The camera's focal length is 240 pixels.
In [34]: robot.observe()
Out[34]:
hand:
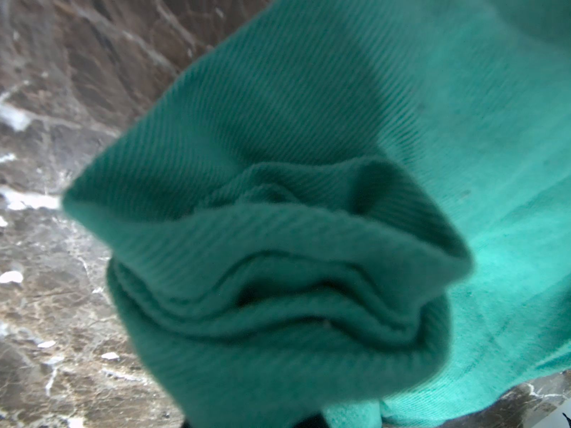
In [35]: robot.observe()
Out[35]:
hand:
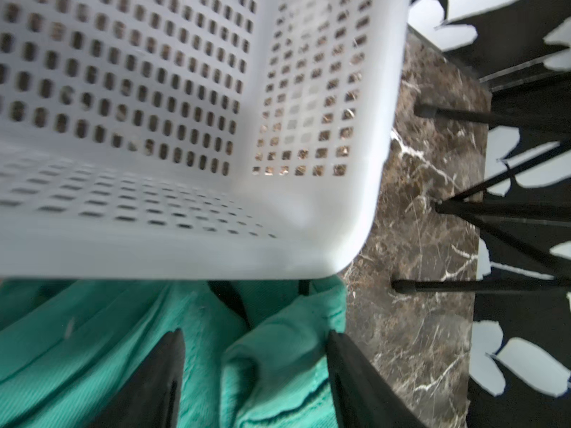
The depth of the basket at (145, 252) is 7.4 centimeters.
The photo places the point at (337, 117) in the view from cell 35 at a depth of 14.7 centimeters.
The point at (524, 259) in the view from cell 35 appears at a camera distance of 50.1 centimeters.
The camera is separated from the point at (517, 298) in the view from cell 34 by 14.2 centimeters.
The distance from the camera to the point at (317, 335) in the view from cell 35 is 10.1 centimeters.
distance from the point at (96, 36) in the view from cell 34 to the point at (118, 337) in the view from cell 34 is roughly 11.5 centimeters
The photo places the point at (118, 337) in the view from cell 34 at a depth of 10.7 centimeters.
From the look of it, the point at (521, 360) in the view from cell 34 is 14.9 centimeters from the camera.
